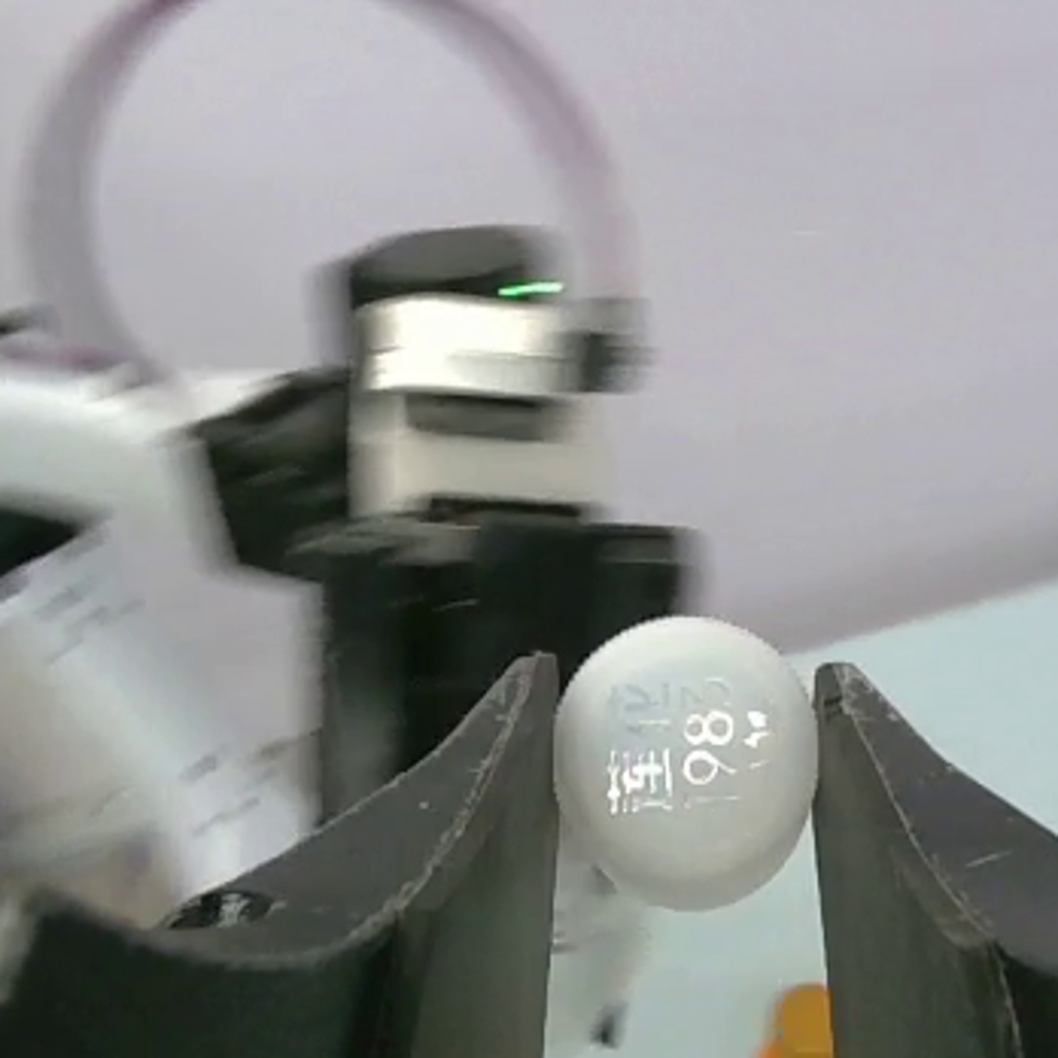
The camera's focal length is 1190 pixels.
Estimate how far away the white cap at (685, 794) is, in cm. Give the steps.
Physical span: about 3.6 cm
Opposite edges: (685, 618), (685, 910)
Span in pixels = 910 - 618 = 292 px
Distance from the camera = focal length * physical span / span in pixels = 1190 * 3.6 / 292 = 14.7 cm
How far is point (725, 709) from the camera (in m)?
0.147
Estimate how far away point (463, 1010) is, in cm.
8.1
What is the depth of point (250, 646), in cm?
90.0
